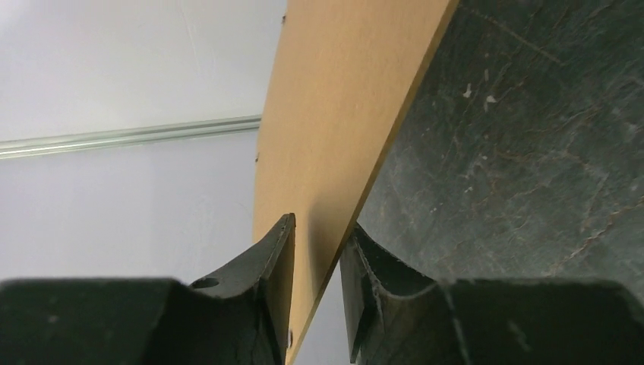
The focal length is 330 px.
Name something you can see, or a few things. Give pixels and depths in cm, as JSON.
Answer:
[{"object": "panel", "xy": [342, 99], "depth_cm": 14.0}]

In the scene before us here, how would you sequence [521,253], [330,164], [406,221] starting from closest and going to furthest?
[330,164]
[521,253]
[406,221]

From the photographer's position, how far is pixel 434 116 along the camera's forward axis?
29.7cm

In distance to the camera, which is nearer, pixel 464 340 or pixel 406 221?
pixel 464 340

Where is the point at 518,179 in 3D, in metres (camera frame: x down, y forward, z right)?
(-0.003, 0.215, 0.131)

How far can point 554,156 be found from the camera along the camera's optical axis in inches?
7.37

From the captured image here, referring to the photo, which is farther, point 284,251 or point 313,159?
point 313,159

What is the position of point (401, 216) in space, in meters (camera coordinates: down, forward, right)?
(0.039, 0.396, 0.098)

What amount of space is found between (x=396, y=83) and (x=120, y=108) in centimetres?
79.7

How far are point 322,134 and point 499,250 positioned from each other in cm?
17.2

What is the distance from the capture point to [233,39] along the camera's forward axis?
24.68 inches

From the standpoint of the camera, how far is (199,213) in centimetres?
76.9

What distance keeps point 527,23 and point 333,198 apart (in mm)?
165

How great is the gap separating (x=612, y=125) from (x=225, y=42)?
62.2cm

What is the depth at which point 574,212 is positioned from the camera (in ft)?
0.59

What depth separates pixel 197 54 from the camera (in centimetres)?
64.3

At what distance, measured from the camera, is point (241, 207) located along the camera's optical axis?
0.79 metres

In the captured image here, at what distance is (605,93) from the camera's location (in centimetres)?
15.7
